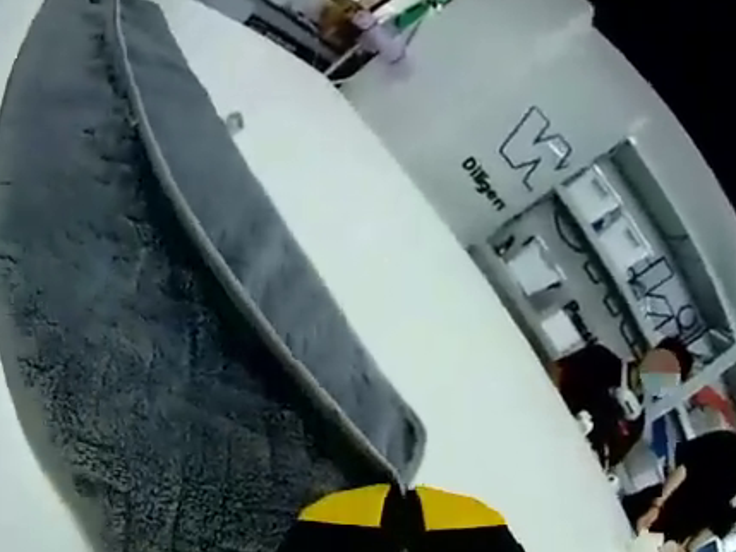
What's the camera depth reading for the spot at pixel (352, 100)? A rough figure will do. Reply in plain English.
The z-distance from the camera to the spot at pixel (352, 100) is 2.7 m.
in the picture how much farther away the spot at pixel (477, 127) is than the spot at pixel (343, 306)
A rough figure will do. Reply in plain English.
Relative to the spot at pixel (343, 306), the spot at pixel (477, 127) is further back by 2.2 m.
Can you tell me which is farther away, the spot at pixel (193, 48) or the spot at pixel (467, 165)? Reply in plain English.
Between the spot at pixel (467, 165) and the spot at pixel (193, 48), the one that lies farther from the camera is the spot at pixel (467, 165).
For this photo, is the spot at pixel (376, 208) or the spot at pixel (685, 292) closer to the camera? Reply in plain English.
Looking at the spot at pixel (376, 208) and the spot at pixel (685, 292), the camera sits closer to the spot at pixel (376, 208).
